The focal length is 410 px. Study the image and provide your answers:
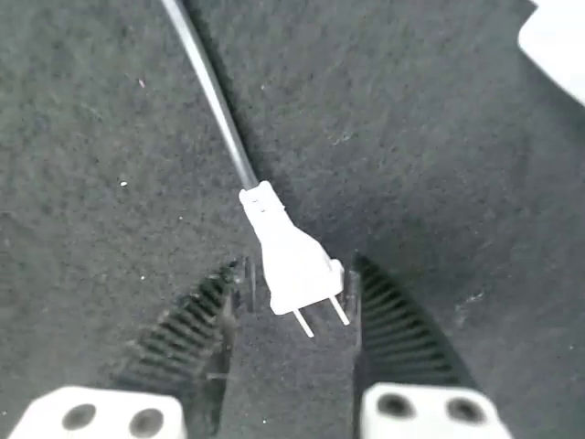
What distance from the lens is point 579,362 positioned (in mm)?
144

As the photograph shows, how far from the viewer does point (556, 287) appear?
0.132 meters

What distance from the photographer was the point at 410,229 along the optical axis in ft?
0.410

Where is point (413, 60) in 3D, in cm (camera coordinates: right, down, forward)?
(3.2, -3.9, 10.6)

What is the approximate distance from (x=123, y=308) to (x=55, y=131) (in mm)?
61

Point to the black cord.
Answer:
(213,101)

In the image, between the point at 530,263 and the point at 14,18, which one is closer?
the point at 14,18

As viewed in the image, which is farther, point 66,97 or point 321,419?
point 321,419

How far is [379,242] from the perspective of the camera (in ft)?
0.417

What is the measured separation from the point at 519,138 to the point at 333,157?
50mm

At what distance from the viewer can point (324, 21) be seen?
0.103 m

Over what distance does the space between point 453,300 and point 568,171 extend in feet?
0.165

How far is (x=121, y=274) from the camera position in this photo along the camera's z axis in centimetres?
13.5

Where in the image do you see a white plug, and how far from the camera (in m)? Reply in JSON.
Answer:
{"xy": [292, 272], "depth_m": 0.117}

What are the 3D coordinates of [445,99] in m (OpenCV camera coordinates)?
(0.042, -0.030, 0.110)

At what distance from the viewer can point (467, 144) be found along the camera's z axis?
0.114m

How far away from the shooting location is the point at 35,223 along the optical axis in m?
0.128

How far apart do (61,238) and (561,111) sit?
148 millimetres
